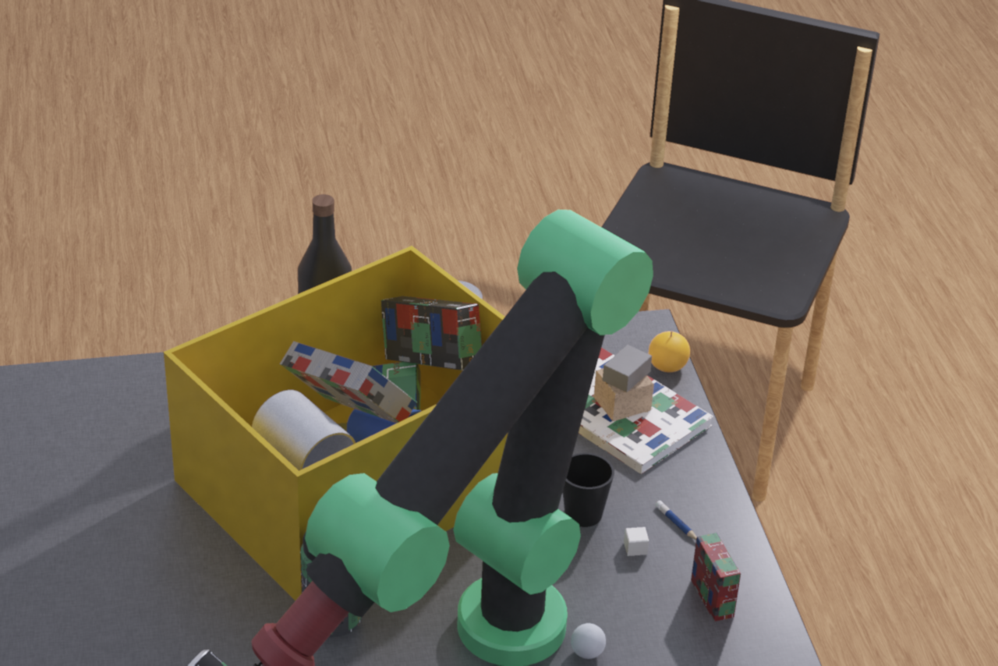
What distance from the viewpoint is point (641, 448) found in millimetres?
2691

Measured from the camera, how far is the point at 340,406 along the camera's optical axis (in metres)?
2.761

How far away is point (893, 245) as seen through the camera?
4.597 metres

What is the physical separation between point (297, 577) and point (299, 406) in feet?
0.698

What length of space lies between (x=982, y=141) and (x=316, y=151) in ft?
5.566

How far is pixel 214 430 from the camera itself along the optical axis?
2.460 meters

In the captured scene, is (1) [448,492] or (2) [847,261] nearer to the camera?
(1) [448,492]

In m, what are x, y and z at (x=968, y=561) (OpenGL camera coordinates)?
(0.905, -0.439, -3.752)

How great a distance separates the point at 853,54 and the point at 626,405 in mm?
1239

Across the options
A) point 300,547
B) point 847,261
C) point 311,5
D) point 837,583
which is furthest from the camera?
point 311,5

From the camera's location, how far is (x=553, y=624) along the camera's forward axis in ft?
7.858

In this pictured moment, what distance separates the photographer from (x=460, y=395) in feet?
6.836

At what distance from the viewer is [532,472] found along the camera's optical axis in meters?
2.253

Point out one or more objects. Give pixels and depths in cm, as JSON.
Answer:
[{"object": "box", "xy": [627, 368], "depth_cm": 270.4}, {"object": "ball", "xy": [588, 641], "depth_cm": 237.2}]

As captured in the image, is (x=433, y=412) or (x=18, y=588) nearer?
(x=433, y=412)

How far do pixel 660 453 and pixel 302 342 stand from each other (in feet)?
1.687

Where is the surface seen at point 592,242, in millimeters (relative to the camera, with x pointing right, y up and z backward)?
(102, 99, -2136)

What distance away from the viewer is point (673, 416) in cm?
274.7
